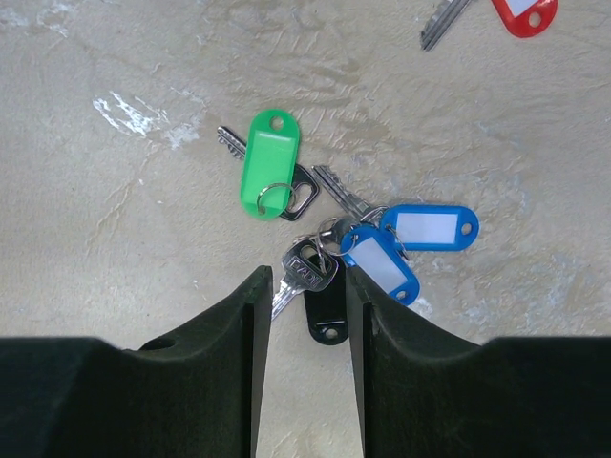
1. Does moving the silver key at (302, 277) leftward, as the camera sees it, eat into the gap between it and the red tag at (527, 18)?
No
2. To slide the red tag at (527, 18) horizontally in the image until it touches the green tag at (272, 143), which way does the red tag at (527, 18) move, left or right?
Left
